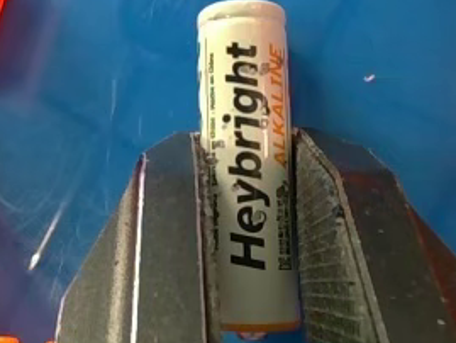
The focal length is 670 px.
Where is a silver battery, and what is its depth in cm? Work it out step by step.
Position in the image: (243, 184)
Opposite edges: (239, 0), (256, 335)
Apparent size = sqrt((256 - 239)**2 + (335 - 0)**2) = 335 px
Real size ~ 4.8 cm
Distance = focal length * real size / apparent size = 670 * 4.8 / 335 = 9.6 cm
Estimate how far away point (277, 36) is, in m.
0.10
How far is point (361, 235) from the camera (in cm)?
6.9
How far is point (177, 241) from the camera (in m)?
0.07
